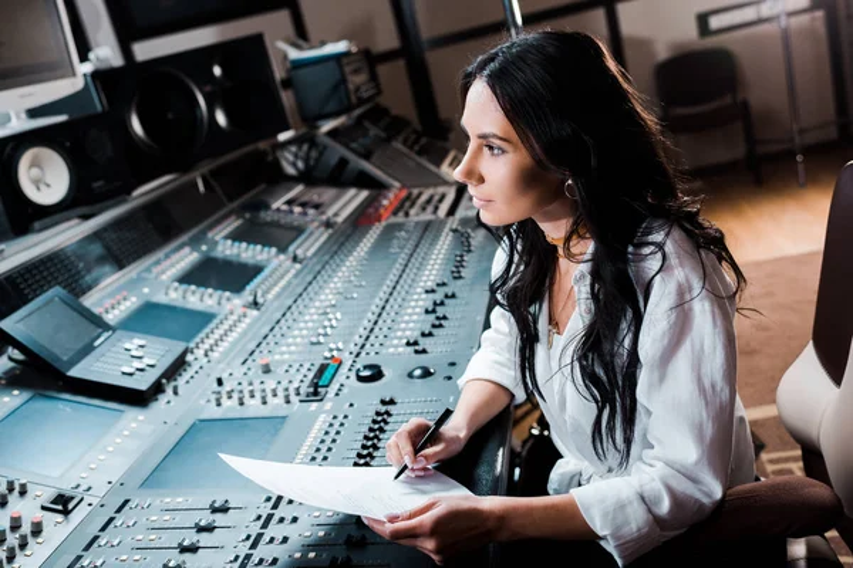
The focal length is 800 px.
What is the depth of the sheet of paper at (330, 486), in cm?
112.6
